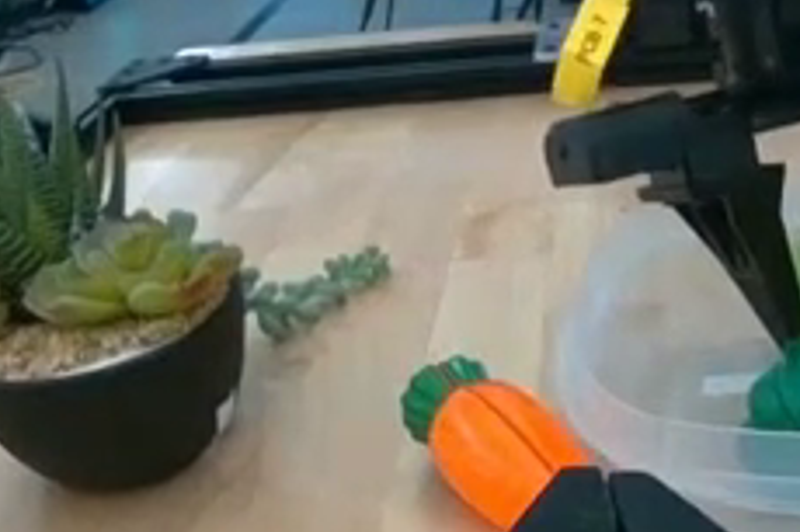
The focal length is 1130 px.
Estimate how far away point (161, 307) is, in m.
0.372
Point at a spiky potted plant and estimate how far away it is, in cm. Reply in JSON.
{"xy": [71, 325], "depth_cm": 37.5}
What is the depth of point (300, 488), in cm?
38.7
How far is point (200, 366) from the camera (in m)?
0.383
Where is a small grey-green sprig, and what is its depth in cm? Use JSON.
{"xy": [304, 290], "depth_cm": 49.4}
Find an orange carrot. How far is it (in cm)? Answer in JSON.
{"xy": [499, 436], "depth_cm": 34.1}
